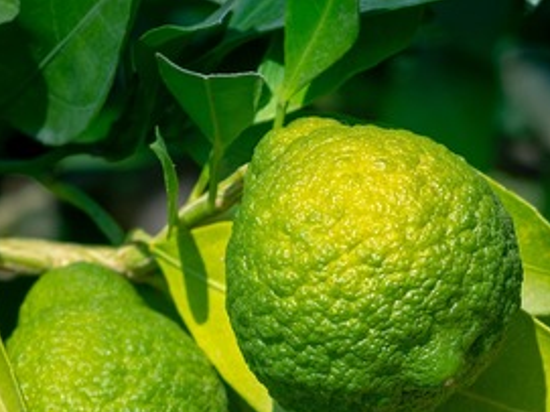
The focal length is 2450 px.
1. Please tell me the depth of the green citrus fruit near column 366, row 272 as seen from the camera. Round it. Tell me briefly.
49 centimetres or so.
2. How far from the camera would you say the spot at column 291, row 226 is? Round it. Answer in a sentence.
It's 49 centimetres away.
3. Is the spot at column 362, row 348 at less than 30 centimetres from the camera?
no
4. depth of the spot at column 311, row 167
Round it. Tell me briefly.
Depth: 49 centimetres.
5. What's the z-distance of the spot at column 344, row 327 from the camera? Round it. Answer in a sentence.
Its depth is about 49 centimetres.
